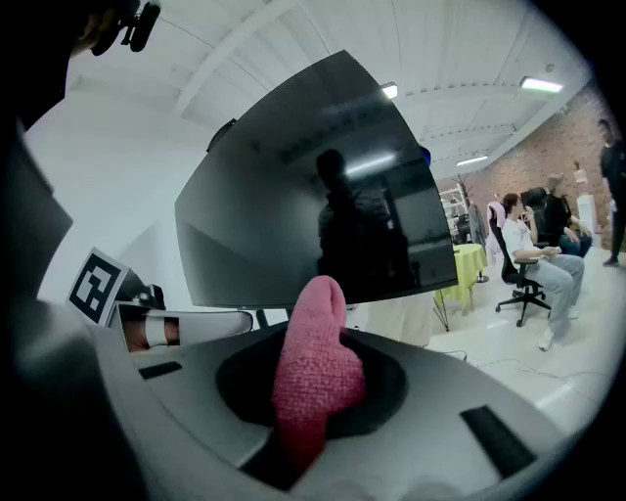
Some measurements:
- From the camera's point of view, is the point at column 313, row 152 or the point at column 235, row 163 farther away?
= point at column 235, row 163
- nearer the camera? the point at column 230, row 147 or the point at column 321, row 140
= point at column 321, row 140
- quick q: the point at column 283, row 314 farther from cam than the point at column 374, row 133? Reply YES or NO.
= YES.
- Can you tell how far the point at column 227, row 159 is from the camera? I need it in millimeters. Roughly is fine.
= 473
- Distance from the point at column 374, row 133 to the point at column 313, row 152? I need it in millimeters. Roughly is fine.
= 151
